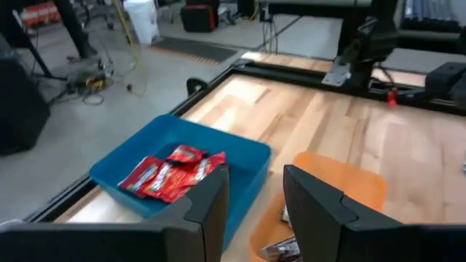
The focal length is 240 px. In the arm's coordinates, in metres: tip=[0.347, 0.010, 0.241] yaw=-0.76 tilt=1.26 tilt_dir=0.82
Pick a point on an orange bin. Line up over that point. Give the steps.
Orange bin: pixel (362, 185)
Going straight down, the gripper lands: below the image
Error right in the image ≈ 0.172 m
Error up in the image ≈ 0.151 m
Image right, in the arm's axes = (cos(yaw), sin(yaw)) = (cos(-0.76), sin(-0.76)) = (0.725, -0.689)
Image up, in the arm's axes = (-sin(yaw), cos(yaw)) = (0.689, 0.725)
Move = error right × image right + error up × image up = 0.172 × (0.725, -0.689) + 0.151 × (0.689, 0.725) = (0.229, -0.009) m
New position = tip + move = (0.347, 0.010) + (0.229, -0.009) = (0.576, 0.001) m
Distance to move = √(0.229² + (-0.009)²) = 0.229 m
Already lined up (within 0.02 m)? 0.229 ≥ 0.02, so no
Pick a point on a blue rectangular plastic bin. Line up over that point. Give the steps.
Blue rectangular plastic bin: pixel (169, 132)
Going straight down, the gripper lands: below the image
Error right in the image ≈ -0.159 m
Error up in the image ≈ 0.328 m
Image right, in the arm's axes = (cos(yaw), sin(yaw)) = (cos(-0.76), sin(-0.76)) = (0.725, -0.689)
Image up, in the arm's axes = (-sin(yaw), cos(yaw)) = (0.689, 0.725)
Move = error right × image right + error up × image up = -0.159 × (0.725, -0.689) + 0.328 × (0.689, 0.725) = (0.111, 0.347) m
New position = tip + move = (0.347, 0.010) + (0.111, 0.347) = (0.458, 0.357) m
Distance to move = √(0.111² + 0.347²) = 0.364 m
Already lined up (within 0.02 m)? 0.364 ≥ 0.02, so no
